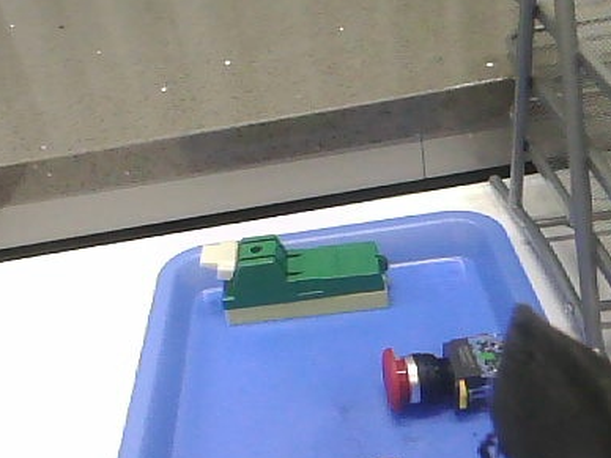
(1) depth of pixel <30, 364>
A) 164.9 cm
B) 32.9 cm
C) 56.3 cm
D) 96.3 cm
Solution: C)
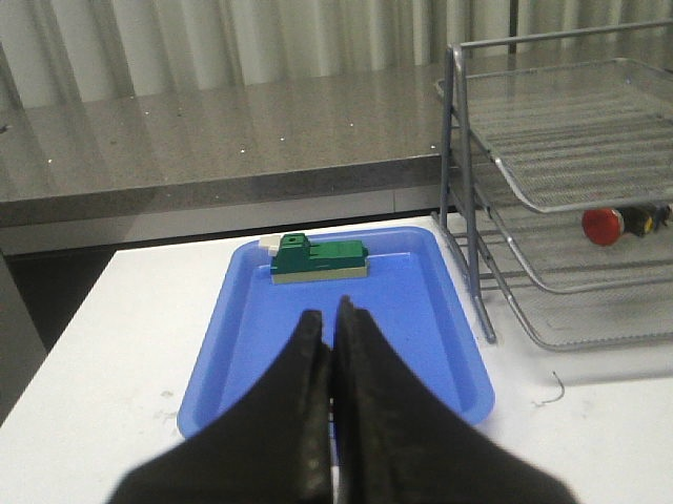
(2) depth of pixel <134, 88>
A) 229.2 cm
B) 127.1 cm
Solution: B)
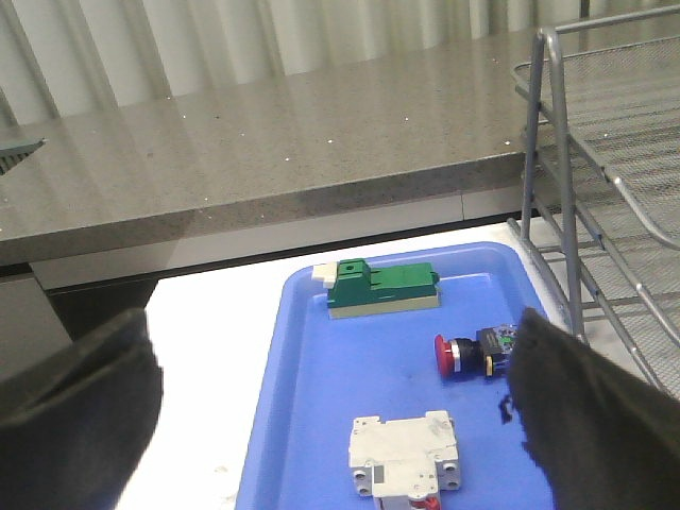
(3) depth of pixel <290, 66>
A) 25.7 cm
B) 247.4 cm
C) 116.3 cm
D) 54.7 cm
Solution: C)
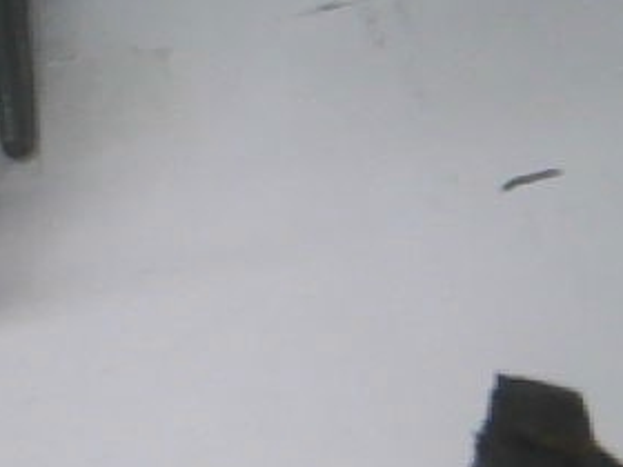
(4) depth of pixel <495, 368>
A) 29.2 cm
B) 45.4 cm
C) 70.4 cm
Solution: A)
